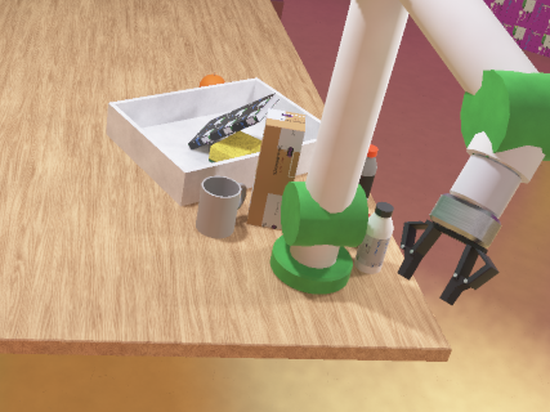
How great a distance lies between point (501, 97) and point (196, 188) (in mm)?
684

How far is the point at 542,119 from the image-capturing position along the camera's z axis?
34.93 inches

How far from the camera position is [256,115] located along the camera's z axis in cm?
152.2

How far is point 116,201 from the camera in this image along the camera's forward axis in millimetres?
1406

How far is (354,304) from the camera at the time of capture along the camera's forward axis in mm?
1286

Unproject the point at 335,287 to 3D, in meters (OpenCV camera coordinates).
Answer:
(0.100, 0.135, 1.290)

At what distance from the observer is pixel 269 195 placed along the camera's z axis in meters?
1.385

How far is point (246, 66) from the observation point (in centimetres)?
204.9

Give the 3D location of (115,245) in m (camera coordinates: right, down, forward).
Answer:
(-0.274, 0.068, 1.296)

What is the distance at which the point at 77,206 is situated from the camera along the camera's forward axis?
1369 mm

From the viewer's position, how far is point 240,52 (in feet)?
6.976

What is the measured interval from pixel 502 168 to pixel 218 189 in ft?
1.986

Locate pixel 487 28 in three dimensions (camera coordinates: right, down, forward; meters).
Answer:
(0.256, -0.214, 0.934)

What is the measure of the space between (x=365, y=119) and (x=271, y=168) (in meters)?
0.268

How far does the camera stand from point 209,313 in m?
1.199
